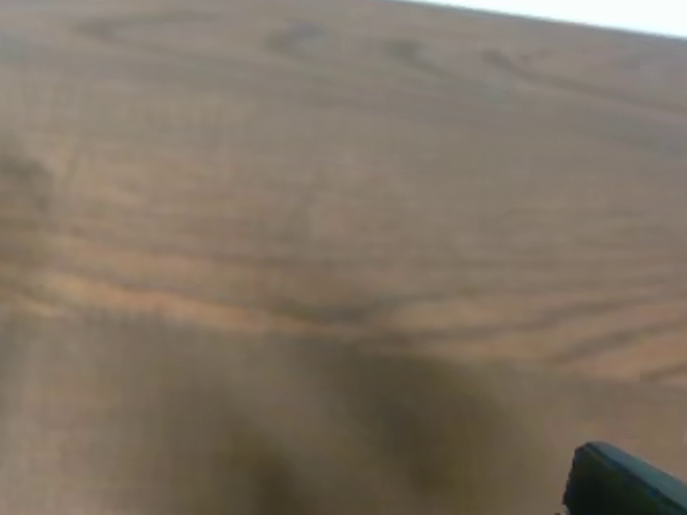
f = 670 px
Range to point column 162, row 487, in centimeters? 26.7
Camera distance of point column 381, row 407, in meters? 0.315
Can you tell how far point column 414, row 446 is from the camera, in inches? 12.0
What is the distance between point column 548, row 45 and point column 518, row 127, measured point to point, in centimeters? 12.1
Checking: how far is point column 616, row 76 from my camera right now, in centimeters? 54.7
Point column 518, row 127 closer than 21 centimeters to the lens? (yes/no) no
